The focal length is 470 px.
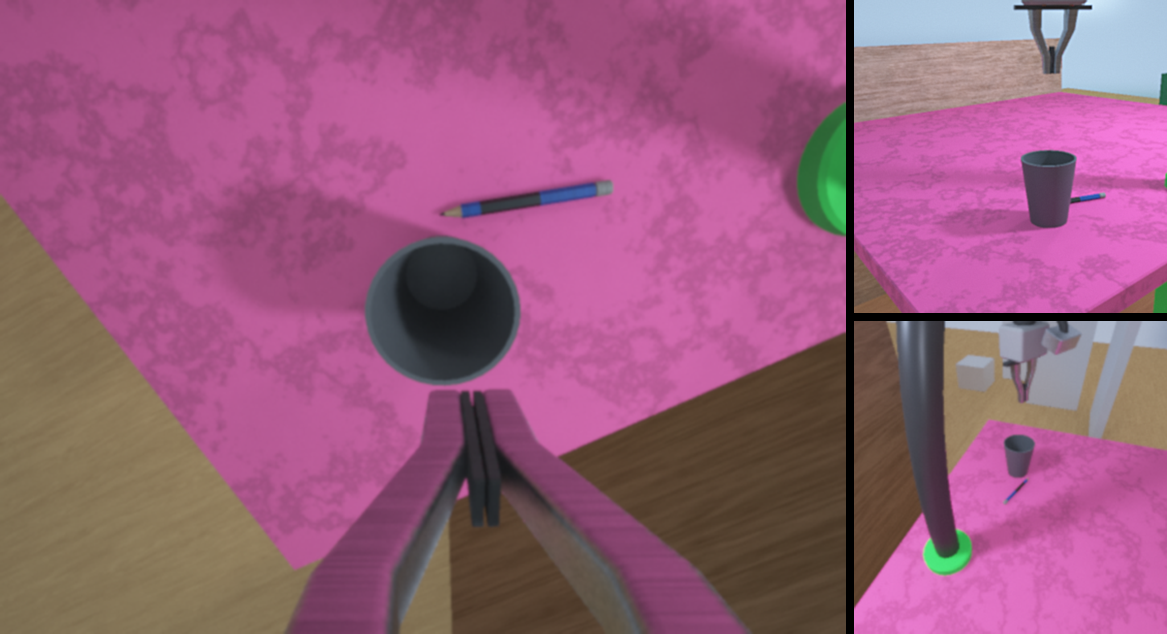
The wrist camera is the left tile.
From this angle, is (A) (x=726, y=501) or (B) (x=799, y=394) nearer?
(A) (x=726, y=501)

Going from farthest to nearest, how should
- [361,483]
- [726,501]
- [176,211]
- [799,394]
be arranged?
[799,394] > [726,501] > [361,483] > [176,211]

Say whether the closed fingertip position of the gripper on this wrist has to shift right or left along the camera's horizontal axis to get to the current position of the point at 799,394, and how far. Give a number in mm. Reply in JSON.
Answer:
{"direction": "right", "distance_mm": 562}

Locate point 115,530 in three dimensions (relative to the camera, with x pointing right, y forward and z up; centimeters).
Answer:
(-80.2, 122.5, -55.7)

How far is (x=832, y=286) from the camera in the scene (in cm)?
31.7

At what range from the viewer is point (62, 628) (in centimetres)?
133.8

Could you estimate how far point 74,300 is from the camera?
103.6 centimetres

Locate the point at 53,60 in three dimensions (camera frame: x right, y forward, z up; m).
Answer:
(-0.228, 0.290, 0.159)

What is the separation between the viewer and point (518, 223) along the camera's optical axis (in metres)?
0.311

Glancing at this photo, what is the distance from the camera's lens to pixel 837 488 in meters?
0.564

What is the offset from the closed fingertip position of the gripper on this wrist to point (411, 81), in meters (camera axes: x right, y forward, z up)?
(-0.019, 0.165, 0.168)

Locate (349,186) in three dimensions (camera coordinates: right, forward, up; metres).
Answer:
(-0.048, 0.307, 0.085)

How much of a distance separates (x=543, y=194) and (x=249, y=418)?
10.57 inches

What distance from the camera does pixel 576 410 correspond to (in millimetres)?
351

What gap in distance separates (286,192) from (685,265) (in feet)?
0.890

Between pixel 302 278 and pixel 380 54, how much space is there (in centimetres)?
15.1

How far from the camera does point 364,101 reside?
0.956 feet

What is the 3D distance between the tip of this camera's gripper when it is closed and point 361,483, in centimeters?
28.4

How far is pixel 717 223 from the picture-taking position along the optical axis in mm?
307

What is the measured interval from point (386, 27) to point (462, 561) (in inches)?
29.53

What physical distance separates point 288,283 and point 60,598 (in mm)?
1557

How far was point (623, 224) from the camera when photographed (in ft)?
1.014

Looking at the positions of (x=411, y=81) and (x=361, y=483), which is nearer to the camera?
(x=411, y=81)

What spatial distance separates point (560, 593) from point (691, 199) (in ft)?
1.800

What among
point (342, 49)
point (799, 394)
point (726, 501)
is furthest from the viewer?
point (799, 394)

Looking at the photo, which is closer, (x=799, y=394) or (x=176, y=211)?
(x=176, y=211)

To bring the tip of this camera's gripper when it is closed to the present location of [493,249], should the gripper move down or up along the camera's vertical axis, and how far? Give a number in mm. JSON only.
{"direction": "up", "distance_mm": 70}
